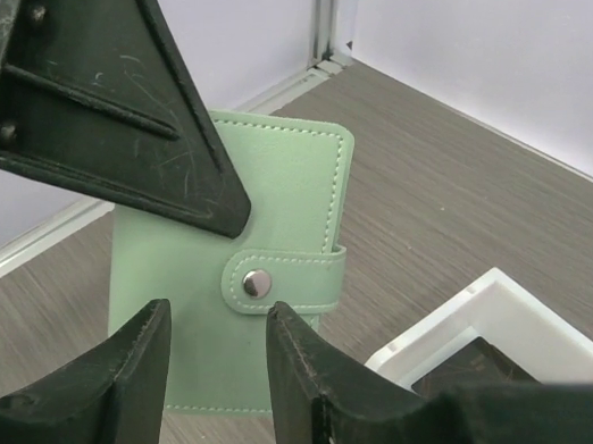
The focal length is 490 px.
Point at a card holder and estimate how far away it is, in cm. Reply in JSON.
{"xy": [222, 277], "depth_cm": 15.7}
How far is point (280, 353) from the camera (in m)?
0.114
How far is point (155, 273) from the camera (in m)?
0.159
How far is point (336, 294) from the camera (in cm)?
16.7
